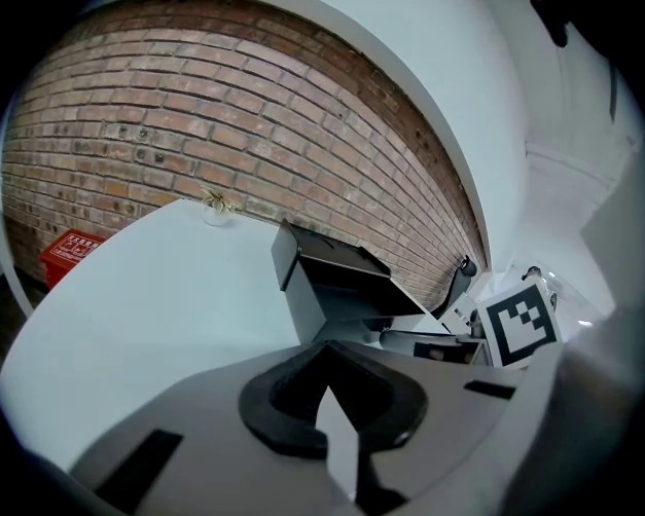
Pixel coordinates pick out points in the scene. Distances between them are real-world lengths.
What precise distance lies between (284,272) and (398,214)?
0.672 meters

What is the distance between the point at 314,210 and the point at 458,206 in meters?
1.036

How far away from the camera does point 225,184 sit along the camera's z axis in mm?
402

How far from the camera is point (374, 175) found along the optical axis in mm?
556

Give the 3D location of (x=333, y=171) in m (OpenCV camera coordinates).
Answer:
(0.039, -0.303, 0.499)

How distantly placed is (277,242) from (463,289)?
6.028 ft

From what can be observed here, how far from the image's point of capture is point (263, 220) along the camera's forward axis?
500mm

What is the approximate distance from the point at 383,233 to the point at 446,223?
59.7 cm

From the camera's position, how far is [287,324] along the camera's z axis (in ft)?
0.619

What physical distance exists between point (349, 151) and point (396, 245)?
538 mm

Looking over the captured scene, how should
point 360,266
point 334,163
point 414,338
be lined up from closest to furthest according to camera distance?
point 414,338 < point 360,266 < point 334,163

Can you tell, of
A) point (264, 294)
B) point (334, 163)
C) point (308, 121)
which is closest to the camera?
point (264, 294)

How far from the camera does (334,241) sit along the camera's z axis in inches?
15.08

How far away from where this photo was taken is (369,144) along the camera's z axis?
48.7 centimetres

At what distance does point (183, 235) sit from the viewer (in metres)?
0.232

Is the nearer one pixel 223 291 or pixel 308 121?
pixel 223 291

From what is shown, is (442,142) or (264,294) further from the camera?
(442,142)

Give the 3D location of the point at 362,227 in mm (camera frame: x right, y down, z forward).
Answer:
(176, -134, 660)

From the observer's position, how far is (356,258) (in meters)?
0.347

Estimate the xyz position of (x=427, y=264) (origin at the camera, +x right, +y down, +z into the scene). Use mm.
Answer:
(786, 48, 1031)

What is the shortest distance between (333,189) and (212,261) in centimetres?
45.8

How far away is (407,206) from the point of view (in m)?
0.691

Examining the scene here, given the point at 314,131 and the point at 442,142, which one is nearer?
the point at 314,131
